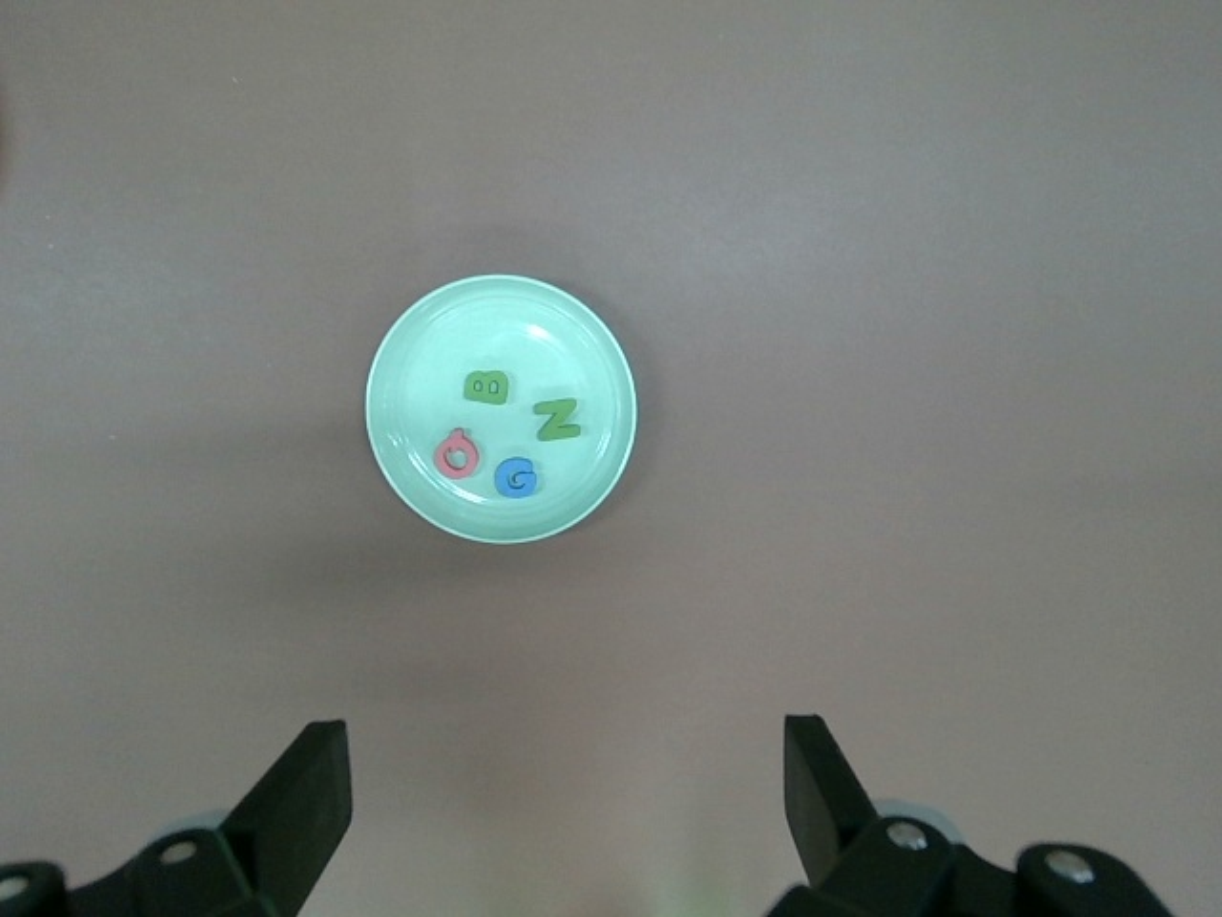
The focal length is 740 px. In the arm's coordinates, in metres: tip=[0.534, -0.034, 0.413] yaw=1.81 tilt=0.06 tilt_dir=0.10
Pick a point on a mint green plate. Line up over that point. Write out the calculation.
Mint green plate: at (503, 396)
Where the gripper would land: (600, 444)
Offset right in the image ≈ -0.073 m
Offset up in the image ≈ 0.037 m
Image right, in the arm's axes = (cos(yaw), sin(yaw)) = (cos(1.81), sin(1.81)) = (-0.237, 0.972)
Image up, in the arm's axes = (-sin(yaw), cos(yaw)) = (-0.972, -0.237)
Move = offset right * image right + offset up * image up = -0.073 * (-0.237, 0.972) + 0.037 * (-0.972, -0.237) = (-0.019, -0.080) m
New position = tip + move = (0.534, -0.034) + (-0.019, -0.080) = (0.515, -0.114) m
Distance to move = sqrt((-0.019)^2 + (-0.080)^2) = 0.082 m
Already lined up (within 0.02 m)? 0.082 >= 0.02, so no
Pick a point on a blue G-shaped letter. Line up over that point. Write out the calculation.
Blue G-shaped letter: at (516, 476)
Where the gripper would land: (600, 444)
Offset right in the image ≈ -0.065 m
Offset up in the image ≈ -0.024 m
Image right, in the arm's axes = (cos(yaw), sin(yaw)) = (cos(1.81), sin(1.81)) = (-0.237, 0.972)
Image up, in the arm's axes = (-sin(yaw), cos(yaw)) = (-0.972, -0.237)
Move = offset right * image right + offset up * image up = -0.065 * (-0.237, 0.972) + (-0.024) * (-0.972, -0.237) = (0.039, -0.057) m
New position = tip + move = (0.534, -0.034) + (0.039, -0.057) = (0.573, -0.091) m
Distance to move = sqrt(0.039^2 + (-0.057)^2) = 0.069 m
Already lined up (within 0.02 m)? 0.069 >= 0.02, so no
